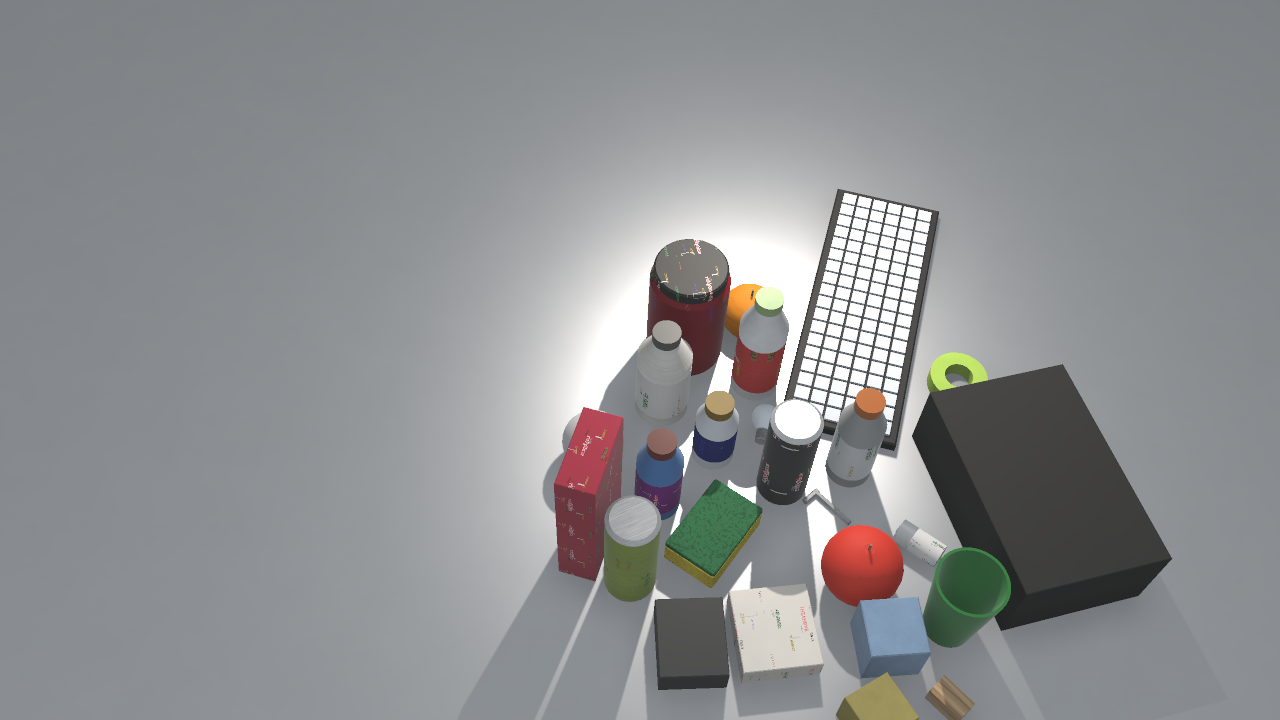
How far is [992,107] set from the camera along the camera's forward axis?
163.5cm

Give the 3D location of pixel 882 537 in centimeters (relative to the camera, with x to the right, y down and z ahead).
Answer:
(23.9, 17.5, 118.0)

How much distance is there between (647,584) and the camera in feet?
3.882

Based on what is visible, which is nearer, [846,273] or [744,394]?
[744,394]

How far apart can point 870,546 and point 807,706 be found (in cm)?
16.5

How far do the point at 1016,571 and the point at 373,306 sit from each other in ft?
2.529

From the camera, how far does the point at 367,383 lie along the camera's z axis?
4.422 ft

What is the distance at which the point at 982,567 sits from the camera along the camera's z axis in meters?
1.151

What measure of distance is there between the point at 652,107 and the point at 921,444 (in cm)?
60.5

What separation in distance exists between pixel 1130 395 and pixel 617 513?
0.644 m

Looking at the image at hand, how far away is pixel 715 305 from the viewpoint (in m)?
1.265

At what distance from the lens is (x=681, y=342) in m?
1.250

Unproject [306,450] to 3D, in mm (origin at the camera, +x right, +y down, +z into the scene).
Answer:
(-361, 98, 1296)

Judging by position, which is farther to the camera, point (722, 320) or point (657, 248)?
point (657, 248)

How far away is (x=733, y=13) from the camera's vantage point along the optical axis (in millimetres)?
1731

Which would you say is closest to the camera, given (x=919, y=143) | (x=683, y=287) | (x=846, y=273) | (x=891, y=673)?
(x=891, y=673)

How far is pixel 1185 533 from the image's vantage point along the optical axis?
4.171 ft
